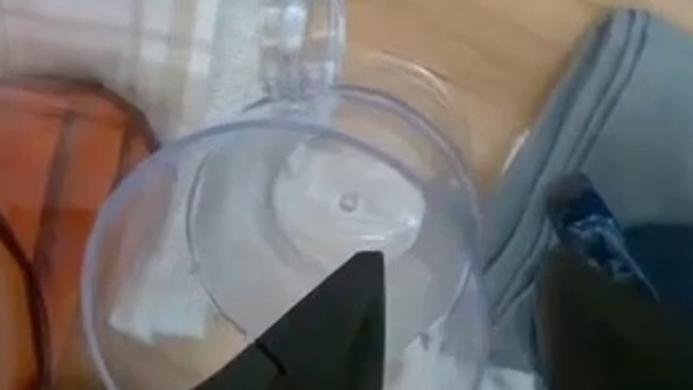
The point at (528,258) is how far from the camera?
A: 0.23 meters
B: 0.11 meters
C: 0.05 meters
A: 0.23 meters
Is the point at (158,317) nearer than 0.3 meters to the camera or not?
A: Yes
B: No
A: Yes
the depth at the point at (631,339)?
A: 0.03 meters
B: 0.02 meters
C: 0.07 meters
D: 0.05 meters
C: 0.07 meters
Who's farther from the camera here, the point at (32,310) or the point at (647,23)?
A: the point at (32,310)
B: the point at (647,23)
B: the point at (647,23)
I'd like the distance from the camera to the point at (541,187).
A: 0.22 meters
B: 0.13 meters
A: 0.22 meters
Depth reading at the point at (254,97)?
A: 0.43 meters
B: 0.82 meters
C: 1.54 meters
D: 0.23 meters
D: 0.23 meters
